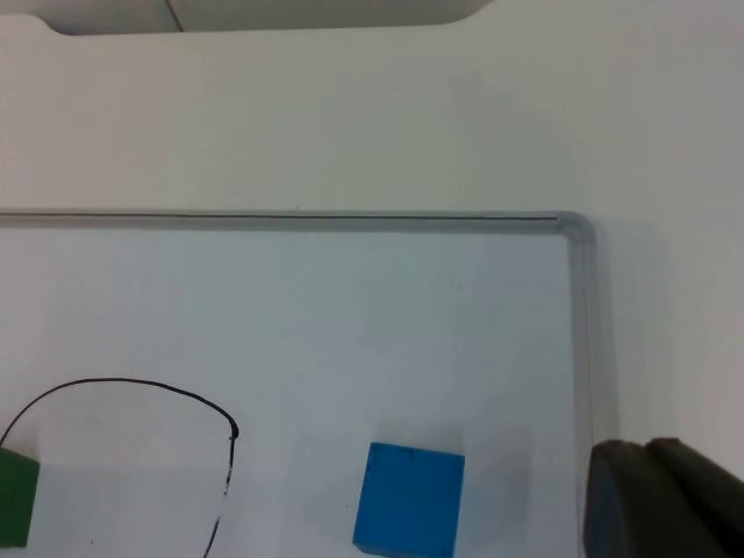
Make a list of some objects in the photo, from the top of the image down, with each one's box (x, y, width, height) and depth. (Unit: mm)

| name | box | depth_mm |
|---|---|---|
| whiteboard | [0, 226, 581, 332] | 453 |
| blue cube | [353, 443, 111, 115] | 350 |

